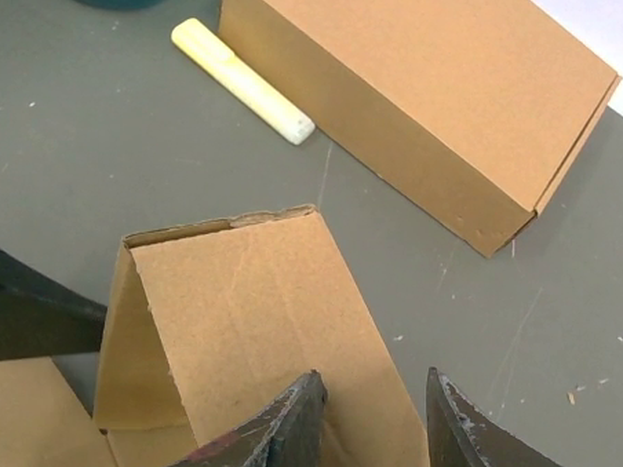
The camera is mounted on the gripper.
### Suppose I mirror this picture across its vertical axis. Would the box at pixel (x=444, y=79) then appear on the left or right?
Left.

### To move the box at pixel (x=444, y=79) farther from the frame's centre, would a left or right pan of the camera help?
Left.

